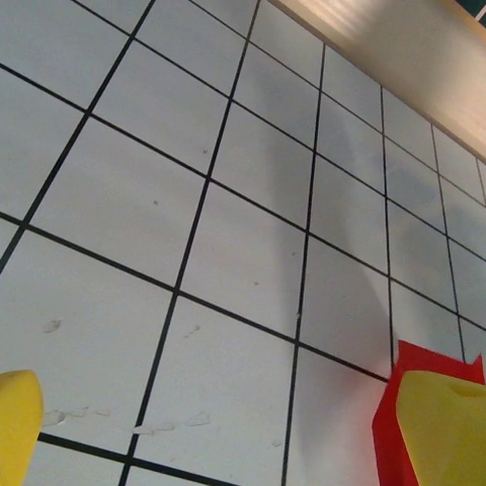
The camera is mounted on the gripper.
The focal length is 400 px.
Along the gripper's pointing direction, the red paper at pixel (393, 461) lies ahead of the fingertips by 10.9 cm.
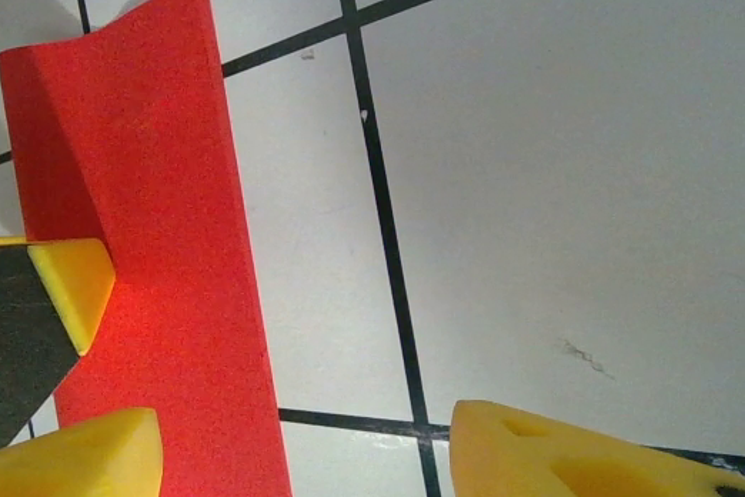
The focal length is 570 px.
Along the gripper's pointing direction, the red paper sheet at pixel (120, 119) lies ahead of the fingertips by 11.4 cm.
